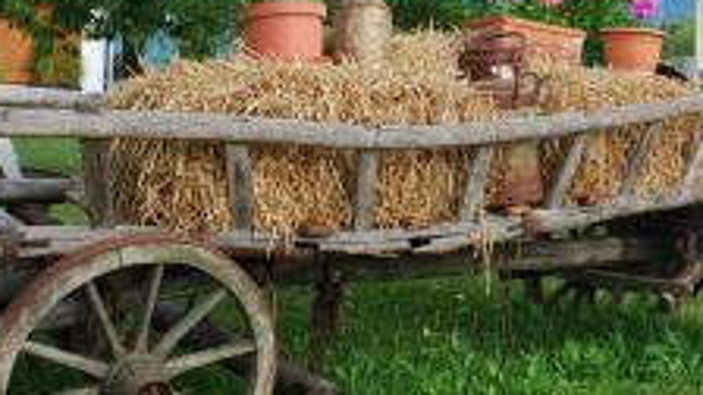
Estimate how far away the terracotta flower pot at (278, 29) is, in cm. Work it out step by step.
Edge pixels: (241, 29), (324, 29)
Actual size: about 31.3 cm
Size in the image = 324 - 241 = 83 px
Focal length: about 1320 px
Depth = focal length * actual size / size in the image = 1320 * 31.3 / 83 = 497.8 cm
